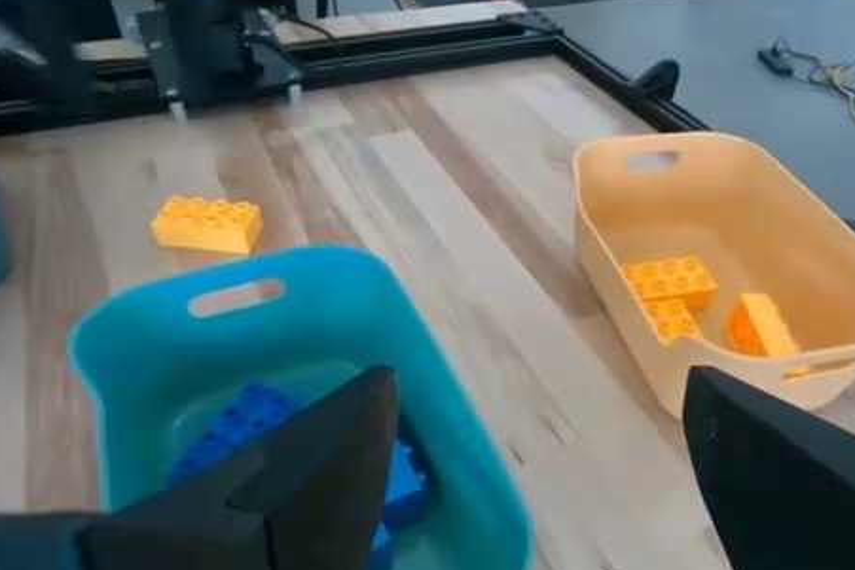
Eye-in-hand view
- Scanning this image left to right, as in English, would you reach the yellow brick at (207,226) before or after the centre?
- Before.
- If the camera wanted to lean toward the yellow brick at (207,226), which way would it lean, left or right?
- Left.
